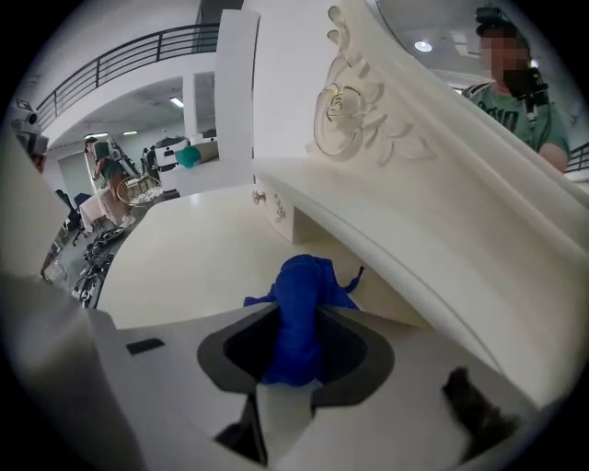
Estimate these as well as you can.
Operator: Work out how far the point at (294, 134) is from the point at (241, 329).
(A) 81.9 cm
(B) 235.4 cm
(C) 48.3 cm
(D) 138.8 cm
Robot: C
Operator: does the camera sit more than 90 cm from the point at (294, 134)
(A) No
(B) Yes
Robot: A
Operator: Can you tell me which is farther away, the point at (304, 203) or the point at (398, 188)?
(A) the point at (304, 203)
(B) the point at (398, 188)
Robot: B
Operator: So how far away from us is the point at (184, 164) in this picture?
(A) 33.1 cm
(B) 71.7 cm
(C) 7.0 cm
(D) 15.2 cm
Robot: B
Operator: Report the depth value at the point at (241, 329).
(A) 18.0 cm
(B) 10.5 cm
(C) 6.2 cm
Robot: C
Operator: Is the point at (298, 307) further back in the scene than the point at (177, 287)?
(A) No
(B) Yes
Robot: A
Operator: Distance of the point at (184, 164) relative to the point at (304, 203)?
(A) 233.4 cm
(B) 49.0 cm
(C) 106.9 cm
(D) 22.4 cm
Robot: C
